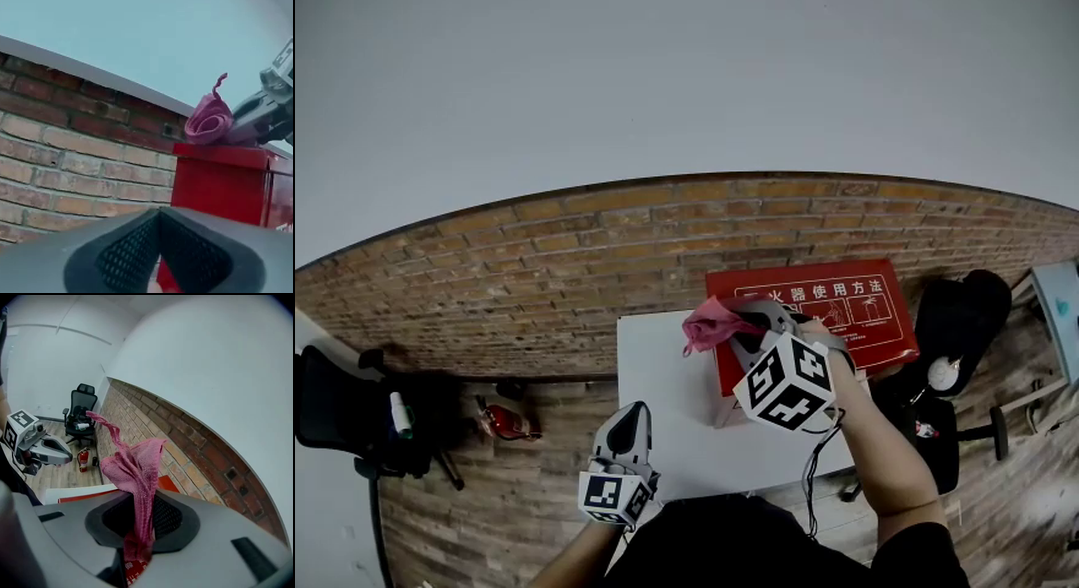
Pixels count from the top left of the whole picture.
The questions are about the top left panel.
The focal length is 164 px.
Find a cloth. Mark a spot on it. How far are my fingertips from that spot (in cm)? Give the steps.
Where the fingertips would meet: pixel (170, 201), depth ≈ 11.0 cm
Cloth: pixel (207, 119), depth ≈ 23.0 cm
Forward = object depth - fingertip depth = 23.0 - 11.0 = 12.0 cm
Right of the fingertips ≈ 6.0 cm
Down from the fingertips ≈ -6.3 cm
Total distance = √(forward² + right² + down²) = √(12.0² + 6.0² + (-6.3)²) = 14.8 cm
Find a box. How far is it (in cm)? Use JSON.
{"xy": [240, 186], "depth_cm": 19.7}
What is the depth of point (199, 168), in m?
0.270
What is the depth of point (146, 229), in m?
0.090
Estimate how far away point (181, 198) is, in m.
0.292
